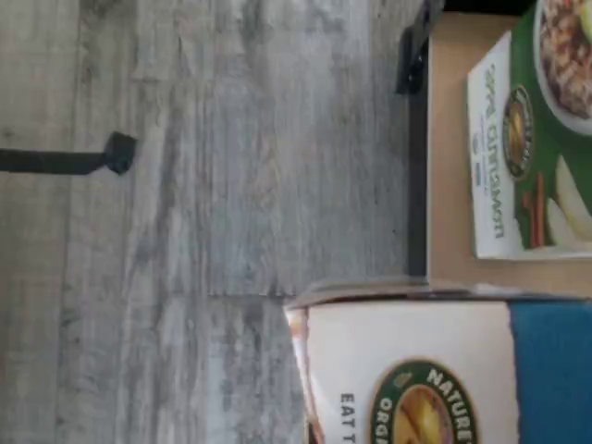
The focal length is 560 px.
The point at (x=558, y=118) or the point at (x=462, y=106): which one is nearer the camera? The point at (x=558, y=118).
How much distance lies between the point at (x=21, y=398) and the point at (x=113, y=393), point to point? roughly 7.2 centimeters
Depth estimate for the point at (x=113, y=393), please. Maybe 44.2 centimeters.
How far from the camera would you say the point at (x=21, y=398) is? About 44.2 centimeters.
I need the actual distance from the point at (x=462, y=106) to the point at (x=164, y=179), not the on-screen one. My estimate is 24.1 centimeters.
